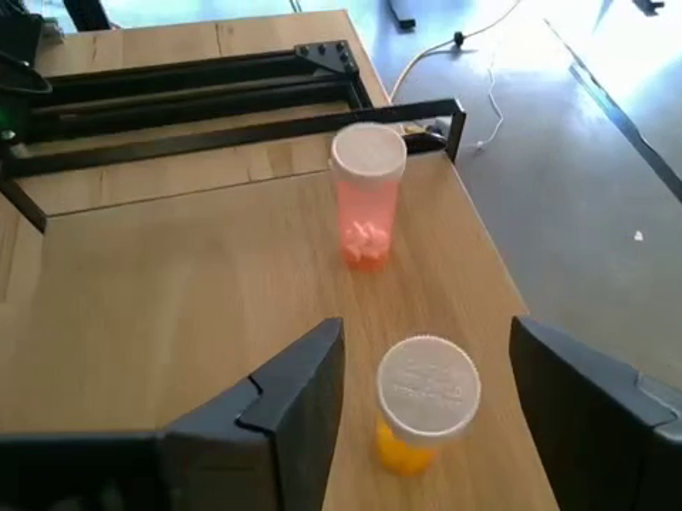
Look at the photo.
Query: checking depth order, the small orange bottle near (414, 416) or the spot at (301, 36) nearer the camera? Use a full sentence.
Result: Of the small orange bottle near (414, 416) and the spot at (301, 36), the shallower in depth is the small orange bottle near (414, 416).
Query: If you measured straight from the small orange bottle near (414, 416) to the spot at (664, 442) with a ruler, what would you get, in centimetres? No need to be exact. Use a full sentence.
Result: Measured in 3D, the distance from the small orange bottle near (414, 416) to the spot at (664, 442) is 6 cm.
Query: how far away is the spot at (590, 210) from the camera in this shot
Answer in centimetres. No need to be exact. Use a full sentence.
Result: Seen from the camera, the spot at (590, 210) lies at a depth of 149 cm.
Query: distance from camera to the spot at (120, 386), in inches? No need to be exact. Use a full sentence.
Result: Looking through the camera, the spot at (120, 386) is about 7 in away.
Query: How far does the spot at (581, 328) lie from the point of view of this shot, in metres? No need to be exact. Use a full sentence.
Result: Seen from the camera, the spot at (581, 328) lies at a depth of 1.25 m.
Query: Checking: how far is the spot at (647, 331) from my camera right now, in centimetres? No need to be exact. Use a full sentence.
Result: From where the picture was taken, the spot at (647, 331) is about 124 cm away.
